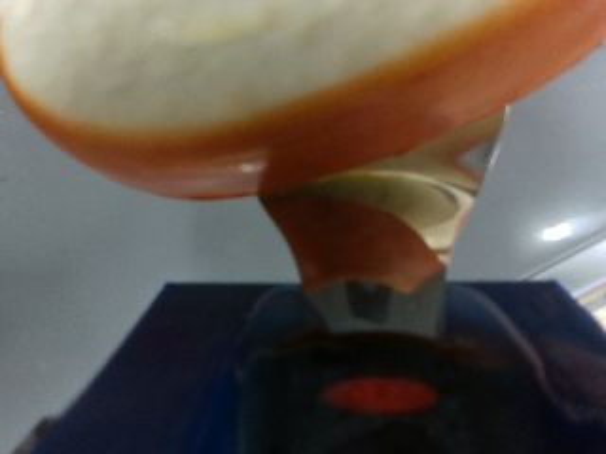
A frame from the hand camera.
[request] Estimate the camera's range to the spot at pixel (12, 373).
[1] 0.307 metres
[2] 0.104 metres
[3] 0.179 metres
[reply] [3] 0.179 metres
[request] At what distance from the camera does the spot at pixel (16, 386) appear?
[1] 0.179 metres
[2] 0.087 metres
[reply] [1] 0.179 metres
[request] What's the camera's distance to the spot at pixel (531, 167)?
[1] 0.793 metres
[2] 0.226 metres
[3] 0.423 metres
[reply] [2] 0.226 metres
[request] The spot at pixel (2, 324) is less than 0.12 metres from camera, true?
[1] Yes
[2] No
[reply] [2] No
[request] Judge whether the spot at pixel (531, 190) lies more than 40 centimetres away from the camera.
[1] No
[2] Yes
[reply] [1] No
